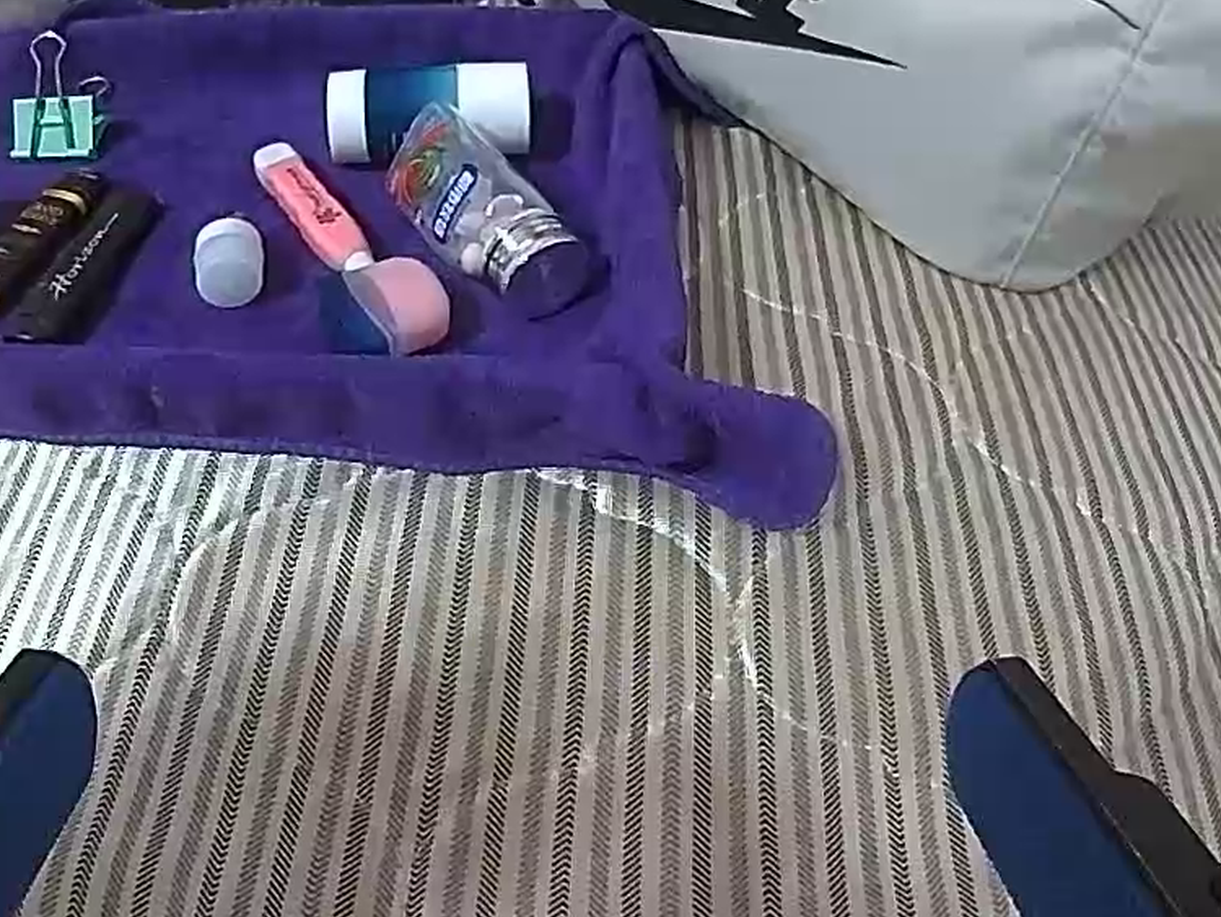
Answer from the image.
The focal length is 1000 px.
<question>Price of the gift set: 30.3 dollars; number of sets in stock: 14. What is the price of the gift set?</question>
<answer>The gift set costs 30.3 dollars.</answer>
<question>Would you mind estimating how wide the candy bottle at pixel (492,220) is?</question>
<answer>about 3.7 cm</answer>
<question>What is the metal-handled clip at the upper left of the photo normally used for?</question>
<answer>Holding sheets of paper together</answer>
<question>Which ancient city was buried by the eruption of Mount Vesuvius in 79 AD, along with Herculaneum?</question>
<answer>The city of Pompeii was buried by that eruption.</answer>
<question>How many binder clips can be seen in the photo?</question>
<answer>There is one binder clip.</answer>
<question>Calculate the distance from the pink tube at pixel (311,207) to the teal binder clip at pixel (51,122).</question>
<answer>about 14.0 cm</answer>
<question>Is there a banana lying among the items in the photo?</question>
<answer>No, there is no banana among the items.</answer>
